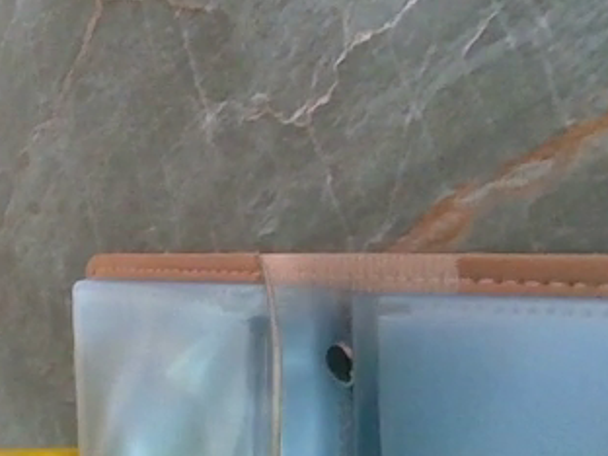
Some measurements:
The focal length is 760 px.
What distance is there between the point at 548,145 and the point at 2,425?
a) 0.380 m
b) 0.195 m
b) 0.195 m
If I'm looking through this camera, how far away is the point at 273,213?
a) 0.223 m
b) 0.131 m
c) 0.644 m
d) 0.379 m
b) 0.131 m
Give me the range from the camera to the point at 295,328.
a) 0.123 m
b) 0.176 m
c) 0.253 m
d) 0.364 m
a) 0.123 m
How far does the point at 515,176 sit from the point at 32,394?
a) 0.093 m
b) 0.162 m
b) 0.162 m
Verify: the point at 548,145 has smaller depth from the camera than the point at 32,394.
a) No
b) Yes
b) Yes
